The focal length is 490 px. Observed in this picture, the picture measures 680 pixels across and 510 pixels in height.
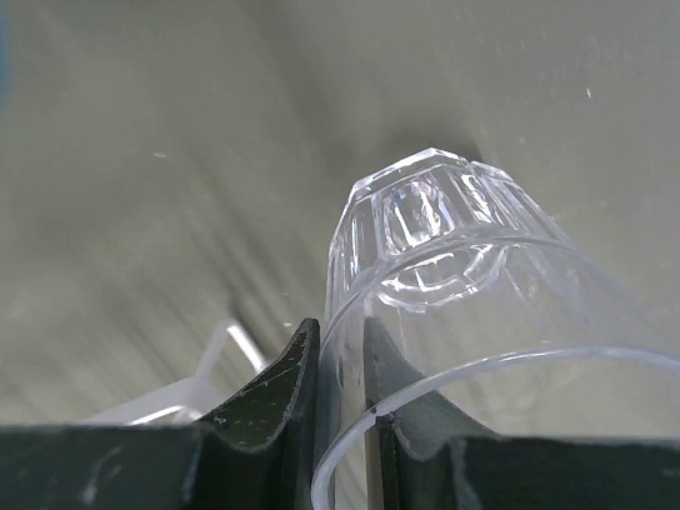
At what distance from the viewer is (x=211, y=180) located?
179 mm

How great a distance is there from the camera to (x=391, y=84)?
16.0cm

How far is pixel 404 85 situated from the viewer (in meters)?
0.160

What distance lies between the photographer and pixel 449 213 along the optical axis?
0.580 ft

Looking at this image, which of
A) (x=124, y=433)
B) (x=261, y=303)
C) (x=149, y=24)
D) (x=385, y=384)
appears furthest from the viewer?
(x=261, y=303)

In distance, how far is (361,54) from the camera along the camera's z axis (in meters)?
0.157

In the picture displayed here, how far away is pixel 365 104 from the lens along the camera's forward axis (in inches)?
6.44

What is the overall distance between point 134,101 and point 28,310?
10.7 cm

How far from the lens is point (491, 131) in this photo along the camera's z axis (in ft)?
0.540

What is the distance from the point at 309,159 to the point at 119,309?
10.5 centimetres

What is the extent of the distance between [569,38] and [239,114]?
0.357 ft

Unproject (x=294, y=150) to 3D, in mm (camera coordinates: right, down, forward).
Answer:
(-16, -36, 172)

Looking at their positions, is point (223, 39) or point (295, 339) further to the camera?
point (223, 39)

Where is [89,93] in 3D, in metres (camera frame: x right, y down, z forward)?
(-0.084, -0.055, 0.168)

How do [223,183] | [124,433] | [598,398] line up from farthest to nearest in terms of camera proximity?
[598,398]
[223,183]
[124,433]

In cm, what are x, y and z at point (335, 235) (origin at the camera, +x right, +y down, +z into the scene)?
(-0.2, -0.7, 18.5)

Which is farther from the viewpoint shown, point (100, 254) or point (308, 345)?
point (100, 254)

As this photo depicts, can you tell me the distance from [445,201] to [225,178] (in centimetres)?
8.0

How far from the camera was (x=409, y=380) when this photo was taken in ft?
0.311

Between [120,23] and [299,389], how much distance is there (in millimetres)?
134

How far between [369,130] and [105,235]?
109 millimetres

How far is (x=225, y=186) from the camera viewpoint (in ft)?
0.590

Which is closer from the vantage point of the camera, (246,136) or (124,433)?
(124,433)
